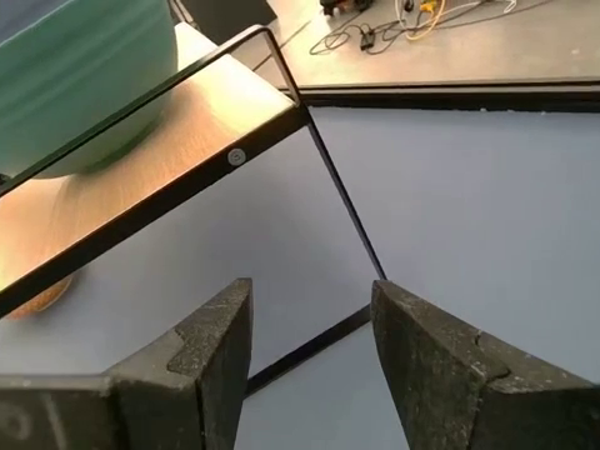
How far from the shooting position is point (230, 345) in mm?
79

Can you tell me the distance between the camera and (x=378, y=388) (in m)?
0.235

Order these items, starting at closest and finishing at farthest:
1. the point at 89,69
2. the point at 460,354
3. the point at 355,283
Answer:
1. the point at 460,354
2. the point at 89,69
3. the point at 355,283

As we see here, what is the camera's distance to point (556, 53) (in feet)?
6.237

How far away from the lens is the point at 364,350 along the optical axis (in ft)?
0.842

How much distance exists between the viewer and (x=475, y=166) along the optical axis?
1.107ft

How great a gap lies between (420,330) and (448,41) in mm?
2868

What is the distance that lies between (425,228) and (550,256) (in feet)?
0.276

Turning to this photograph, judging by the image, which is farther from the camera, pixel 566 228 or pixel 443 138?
pixel 443 138

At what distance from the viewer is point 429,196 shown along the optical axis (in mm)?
333

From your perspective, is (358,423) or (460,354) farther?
(358,423)

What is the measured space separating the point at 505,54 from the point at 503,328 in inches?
90.31

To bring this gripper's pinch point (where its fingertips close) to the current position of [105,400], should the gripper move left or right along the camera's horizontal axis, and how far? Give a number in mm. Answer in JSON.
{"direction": "left", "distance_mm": 22}

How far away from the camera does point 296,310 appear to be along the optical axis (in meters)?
0.299

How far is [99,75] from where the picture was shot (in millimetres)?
183

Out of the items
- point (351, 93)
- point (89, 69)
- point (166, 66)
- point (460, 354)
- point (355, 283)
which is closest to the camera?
point (460, 354)

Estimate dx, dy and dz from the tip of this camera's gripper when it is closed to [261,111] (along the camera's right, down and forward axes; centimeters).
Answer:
(-2.3, -7.3, 8.1)

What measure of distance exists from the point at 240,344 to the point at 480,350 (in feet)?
0.158

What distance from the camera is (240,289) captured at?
95mm

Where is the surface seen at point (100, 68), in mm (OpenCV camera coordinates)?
(-93, -74, 182)

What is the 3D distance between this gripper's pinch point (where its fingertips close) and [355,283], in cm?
19.1

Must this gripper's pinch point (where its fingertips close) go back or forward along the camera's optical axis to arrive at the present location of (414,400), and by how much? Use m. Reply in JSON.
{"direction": "back", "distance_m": 0.027}

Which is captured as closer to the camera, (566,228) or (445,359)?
(445,359)

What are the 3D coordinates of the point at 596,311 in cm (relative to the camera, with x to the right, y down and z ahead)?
(15.7, 4.6, 21.8)

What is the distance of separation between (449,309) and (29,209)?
0.887ft

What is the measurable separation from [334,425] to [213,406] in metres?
0.184

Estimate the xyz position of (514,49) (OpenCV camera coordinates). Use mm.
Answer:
(1093, -898, 2098)
